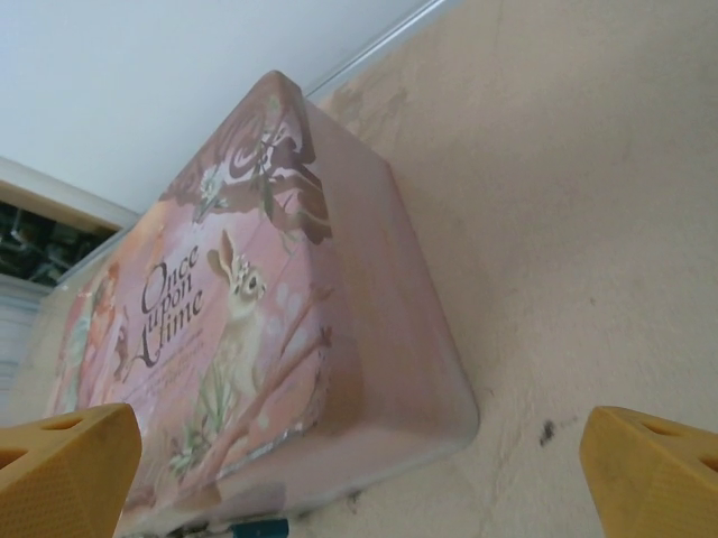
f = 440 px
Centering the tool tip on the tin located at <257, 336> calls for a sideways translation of 3.3 centimetres to the left.
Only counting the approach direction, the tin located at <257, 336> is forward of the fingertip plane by 4.9 centimetres.
